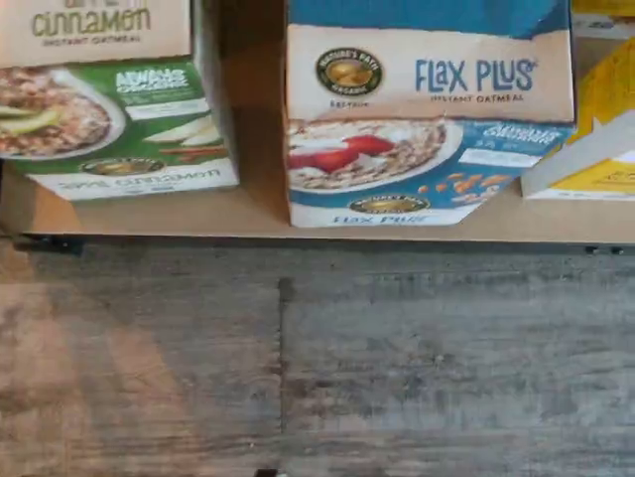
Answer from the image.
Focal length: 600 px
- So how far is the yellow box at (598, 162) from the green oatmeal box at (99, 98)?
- 270 millimetres
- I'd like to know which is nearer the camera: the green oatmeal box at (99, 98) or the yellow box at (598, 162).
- the green oatmeal box
